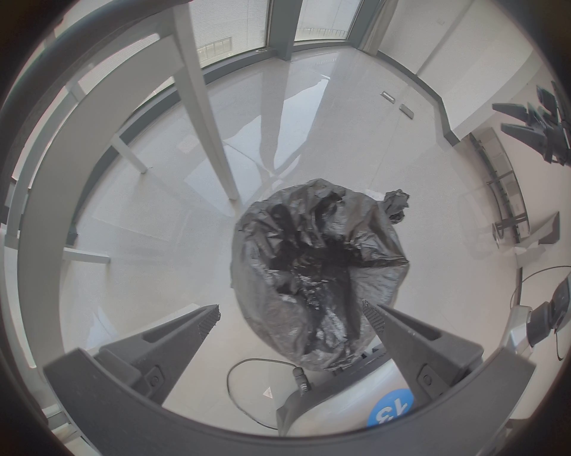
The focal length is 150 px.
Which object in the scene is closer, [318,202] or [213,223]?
[318,202]

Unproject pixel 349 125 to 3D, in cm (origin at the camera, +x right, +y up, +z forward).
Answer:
(27.8, 45.9, 57.4)

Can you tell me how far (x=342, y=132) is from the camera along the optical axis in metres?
0.555

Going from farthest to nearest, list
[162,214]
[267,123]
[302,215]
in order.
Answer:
[267,123]
[162,214]
[302,215]

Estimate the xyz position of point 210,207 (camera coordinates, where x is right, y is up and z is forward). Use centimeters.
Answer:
(-21.7, 6.1, 41.3)

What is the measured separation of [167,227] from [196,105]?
0.369 metres

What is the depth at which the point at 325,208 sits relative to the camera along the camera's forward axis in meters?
0.199

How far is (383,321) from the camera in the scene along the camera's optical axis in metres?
0.068

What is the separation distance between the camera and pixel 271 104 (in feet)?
1.774

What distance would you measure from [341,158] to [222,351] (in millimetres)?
725

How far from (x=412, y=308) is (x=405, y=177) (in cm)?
54.8

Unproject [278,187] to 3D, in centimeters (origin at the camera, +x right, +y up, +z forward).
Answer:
(-2.5, 12.8, 46.3)

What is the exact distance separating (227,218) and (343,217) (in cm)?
32.6

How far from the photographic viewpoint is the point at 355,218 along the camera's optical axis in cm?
19.2

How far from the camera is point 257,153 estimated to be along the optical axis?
0.473 metres

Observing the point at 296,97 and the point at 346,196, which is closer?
the point at 346,196

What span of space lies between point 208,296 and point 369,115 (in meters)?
1.037

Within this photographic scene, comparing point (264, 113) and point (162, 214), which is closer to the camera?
point (162, 214)

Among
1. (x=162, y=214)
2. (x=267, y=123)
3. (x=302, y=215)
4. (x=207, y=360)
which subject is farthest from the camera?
(x=267, y=123)

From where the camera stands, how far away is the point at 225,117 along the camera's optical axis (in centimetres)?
49.4

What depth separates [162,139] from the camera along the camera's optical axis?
1.440 ft

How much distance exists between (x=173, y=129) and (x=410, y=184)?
1017mm

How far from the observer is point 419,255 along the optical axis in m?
0.486
